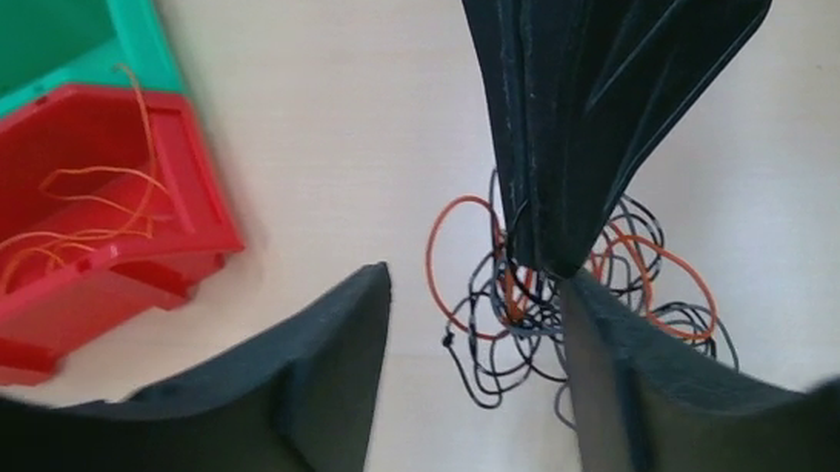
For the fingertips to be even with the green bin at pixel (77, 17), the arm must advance 291 mm.
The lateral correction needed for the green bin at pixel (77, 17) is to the left.
